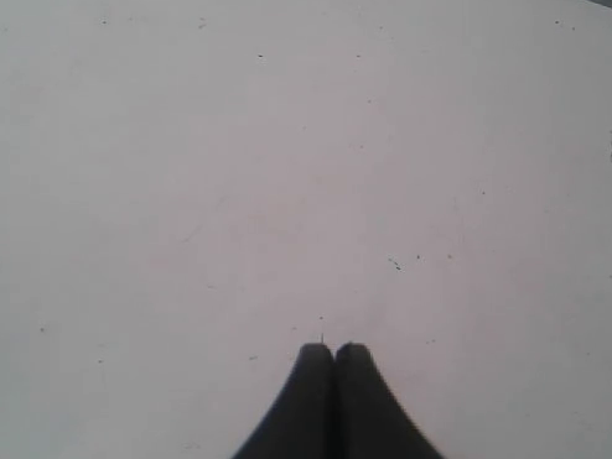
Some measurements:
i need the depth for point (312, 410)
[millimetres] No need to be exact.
90 mm
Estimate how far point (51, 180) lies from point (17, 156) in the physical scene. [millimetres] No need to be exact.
27 mm
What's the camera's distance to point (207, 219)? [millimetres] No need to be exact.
339 mm
